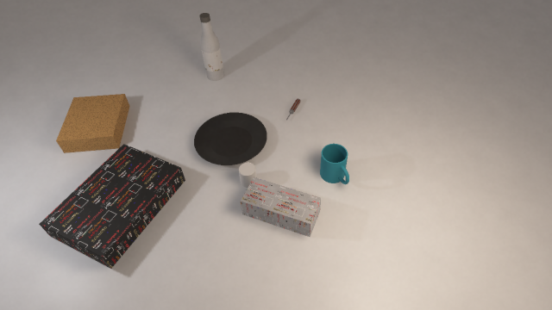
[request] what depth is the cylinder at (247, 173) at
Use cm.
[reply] 101.9
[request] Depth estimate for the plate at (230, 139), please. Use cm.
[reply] 116.9
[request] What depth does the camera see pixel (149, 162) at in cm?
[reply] 105.3
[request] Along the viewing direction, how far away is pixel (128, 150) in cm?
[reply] 108.4
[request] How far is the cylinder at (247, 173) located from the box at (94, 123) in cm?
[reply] 48.7
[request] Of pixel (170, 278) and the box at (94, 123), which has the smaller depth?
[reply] pixel (170, 278)
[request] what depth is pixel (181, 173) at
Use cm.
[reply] 105.1
